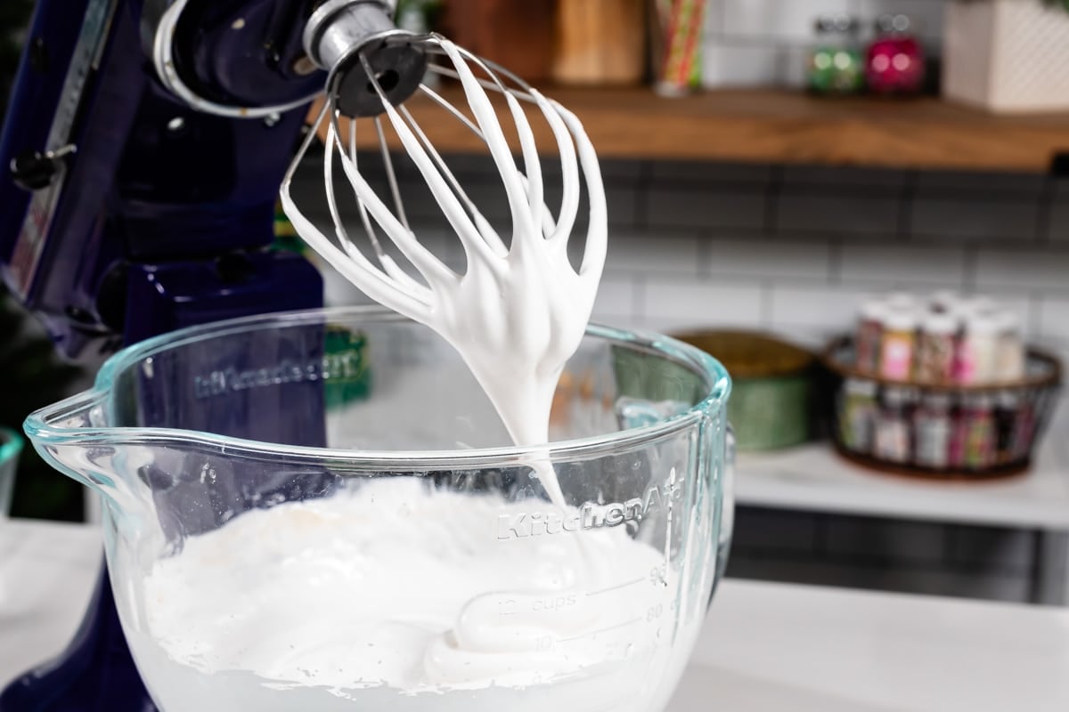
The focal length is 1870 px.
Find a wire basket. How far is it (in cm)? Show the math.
Location: (939, 418)
Opposite edges: (832, 414), (1048, 423)
Span in pixels = sqrt((1048 - 832)^2 + (423 - 414)^2) = 216 px
Physical span: about 23.8 cm
Distance = focal length * physical span / span in pixels = 1870 * 23.8 / 216 = 206.0 cm
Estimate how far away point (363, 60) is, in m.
1.096
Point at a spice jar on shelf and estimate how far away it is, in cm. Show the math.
Location: (836, 57)
Opposite edges: (835, 93), (837, 15)
Span in pixels = sqrt((837 - 835)^2 + (93 - 15)^2) = 78 px
Physical span: about 9.0 cm
Distance = focal length * physical span / span in pixels = 1870 * 9.0 / 78 = 215.8 cm
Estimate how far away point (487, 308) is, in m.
1.107
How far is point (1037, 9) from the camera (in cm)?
200.2
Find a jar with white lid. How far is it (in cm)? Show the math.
Location: (870, 335)
Opposite edges: (865, 373), (875, 299)
Span in pixels = sqrt((875 - 865)^2 + (373 - 299)^2) = 75 px
Physical span: about 8.3 cm
Distance = focal length * physical span / span in pixels = 1870 * 8.3 / 75 = 206.9 cm
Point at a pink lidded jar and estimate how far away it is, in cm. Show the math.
Location: (894, 58)
Opposite edges: (893, 15), (894, 93)
Span in pixels = sqrt((894 - 893)^2 + (93 - 15)^2) = 78 px
Physical span: about 8.9 cm
Distance = focal length * physical span / span in pixels = 1870 * 8.9 / 78 = 213.4 cm
